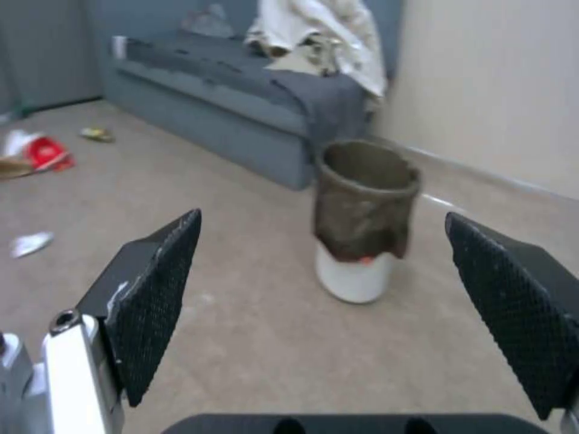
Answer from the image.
How much further from the lens than the spot at pixel (x=143, y=186) is the spot at pixel (x=25, y=48)? (in centimetres) Roughly is fine. Leave out the unit. 35
How much distance separates the camera from the bin at (x=364, y=219)? (in centimetres) Roughly is fine. Leave out the unit. 62
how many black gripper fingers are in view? There are two black gripper fingers.
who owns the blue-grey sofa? Can't tell from a photo.
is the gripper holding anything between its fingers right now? No, the fingers are open with nothing gripped between them.
Please tell me the depth of the spot at pixel (x=388, y=112) as seen from the camera. (in centimetres) Roughly is fine. Leave out the unit. 156
